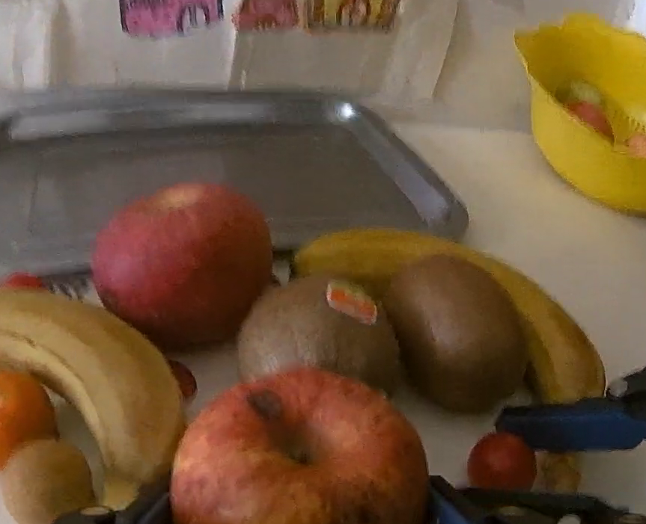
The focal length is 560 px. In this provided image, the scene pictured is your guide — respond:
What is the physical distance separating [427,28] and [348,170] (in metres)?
0.171

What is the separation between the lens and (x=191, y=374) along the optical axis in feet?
0.679

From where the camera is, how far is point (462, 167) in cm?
42.7

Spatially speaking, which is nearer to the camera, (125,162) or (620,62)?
(125,162)

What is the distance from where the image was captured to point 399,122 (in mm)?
485

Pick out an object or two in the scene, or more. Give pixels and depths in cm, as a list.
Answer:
- tray [60, 185]: 32.0 cm
- tiny citrus [6, 407]: 15.0 cm
- deeper red apple [185, 260]: 18.8 cm
- bananas [24, 350]: 16.9 cm
- red-and-yellow mottled apple [299, 492]: 10.7 cm
- bowl [628, 164]: 36.9 cm

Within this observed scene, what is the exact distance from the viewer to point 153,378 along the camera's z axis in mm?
171

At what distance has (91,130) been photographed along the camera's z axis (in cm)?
38.2

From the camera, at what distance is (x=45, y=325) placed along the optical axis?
17.4 cm

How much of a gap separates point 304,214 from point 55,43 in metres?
0.226

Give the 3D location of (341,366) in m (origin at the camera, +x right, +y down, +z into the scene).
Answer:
(0.006, 0.033, 0.170)

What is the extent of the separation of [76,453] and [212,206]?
101 mm

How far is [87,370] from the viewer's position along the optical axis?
16.6cm

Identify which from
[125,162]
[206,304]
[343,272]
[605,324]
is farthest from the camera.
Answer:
[125,162]

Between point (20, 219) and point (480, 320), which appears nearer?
point (480, 320)

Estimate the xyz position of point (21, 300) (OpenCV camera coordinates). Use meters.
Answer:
(-0.111, 0.011, 0.182)

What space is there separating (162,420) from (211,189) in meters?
0.093

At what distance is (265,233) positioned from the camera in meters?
0.215
